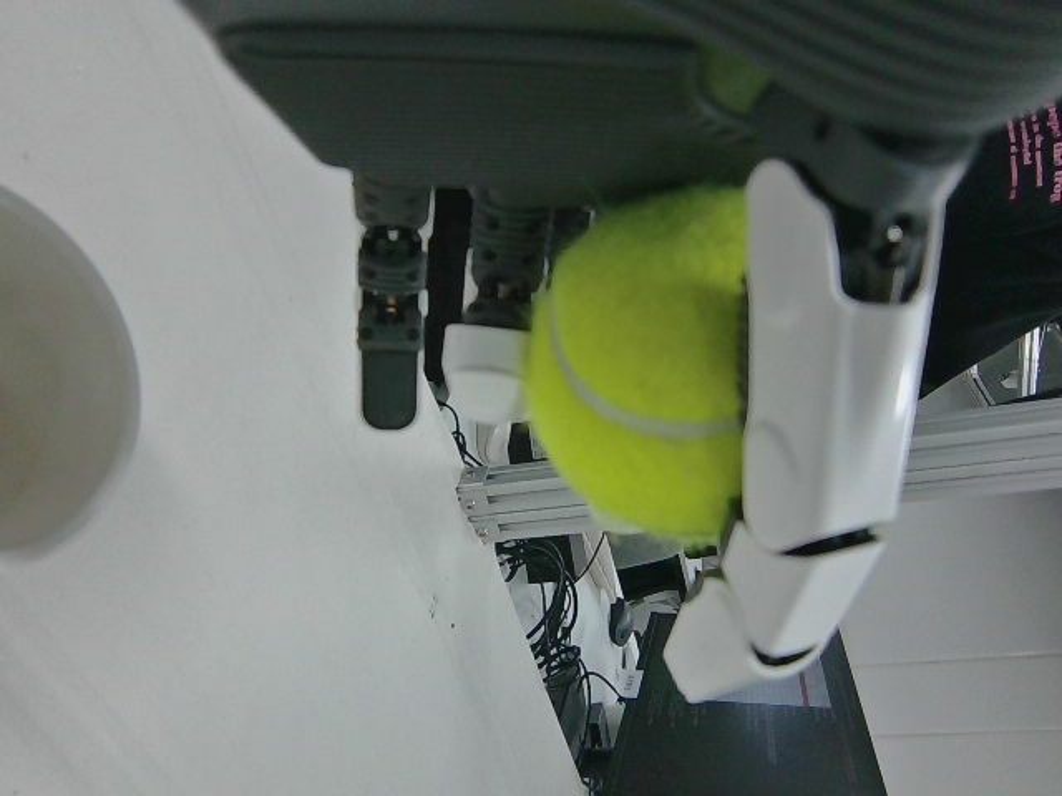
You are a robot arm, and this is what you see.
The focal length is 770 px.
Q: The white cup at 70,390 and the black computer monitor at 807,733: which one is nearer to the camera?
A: the white cup
